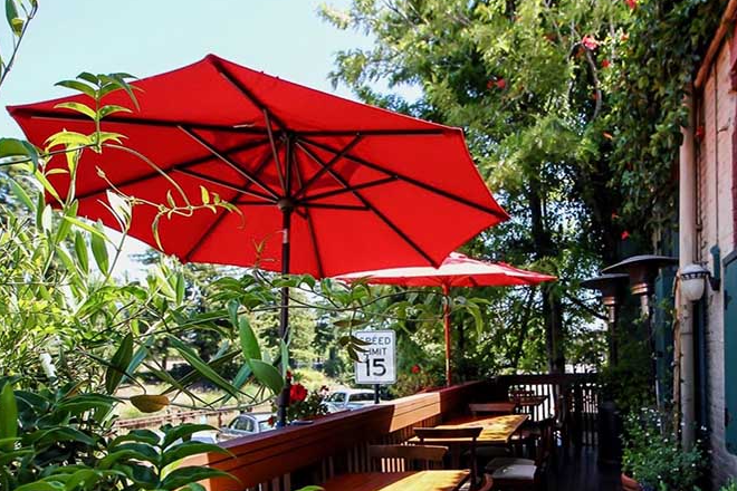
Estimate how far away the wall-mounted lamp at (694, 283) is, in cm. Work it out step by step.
Endpoints: (692, 263), (692, 303)
True span ≈ 25.3 cm
Apparent span = 303 − 263 = 40 px
Focal length ≈ 640 px
Distance from the camera = focal length × true span ÷ apparent span = 640 × 25.3 ÷ 40 = 404.8 cm
